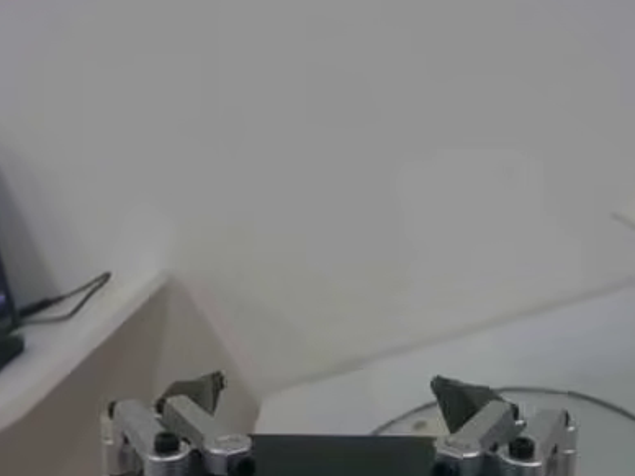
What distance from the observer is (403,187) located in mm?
634

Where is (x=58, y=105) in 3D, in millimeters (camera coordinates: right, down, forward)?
(-314, -160, 647)

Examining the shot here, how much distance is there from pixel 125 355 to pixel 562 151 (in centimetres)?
59.8

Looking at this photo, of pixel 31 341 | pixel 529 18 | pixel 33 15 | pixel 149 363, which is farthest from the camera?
pixel 149 363

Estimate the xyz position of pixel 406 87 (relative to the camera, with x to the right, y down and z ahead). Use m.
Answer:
(0.100, -0.168, 0.609)

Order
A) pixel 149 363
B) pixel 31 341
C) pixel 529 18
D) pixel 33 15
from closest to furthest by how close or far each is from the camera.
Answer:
pixel 31 341, pixel 529 18, pixel 33 15, pixel 149 363

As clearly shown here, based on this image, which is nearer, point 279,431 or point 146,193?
point 279,431

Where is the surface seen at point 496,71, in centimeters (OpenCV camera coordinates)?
(19.6, -18.2, 59.6)

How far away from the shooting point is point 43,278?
2.287 feet

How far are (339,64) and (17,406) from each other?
18.10 inches

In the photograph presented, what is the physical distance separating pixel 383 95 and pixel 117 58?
12.35 inches

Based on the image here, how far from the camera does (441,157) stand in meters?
0.623

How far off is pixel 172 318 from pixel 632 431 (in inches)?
20.39

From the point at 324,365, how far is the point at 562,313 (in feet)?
0.963

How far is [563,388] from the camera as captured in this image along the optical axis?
0.501 metres

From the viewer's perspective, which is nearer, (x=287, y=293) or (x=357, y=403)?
(x=357, y=403)

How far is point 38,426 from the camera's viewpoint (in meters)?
0.738

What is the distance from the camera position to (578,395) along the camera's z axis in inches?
18.86

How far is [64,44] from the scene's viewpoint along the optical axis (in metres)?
0.631

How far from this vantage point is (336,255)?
659 millimetres

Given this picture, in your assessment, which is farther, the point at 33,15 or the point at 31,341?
the point at 33,15

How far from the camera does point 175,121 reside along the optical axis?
2.098ft

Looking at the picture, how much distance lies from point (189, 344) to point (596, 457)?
482 mm
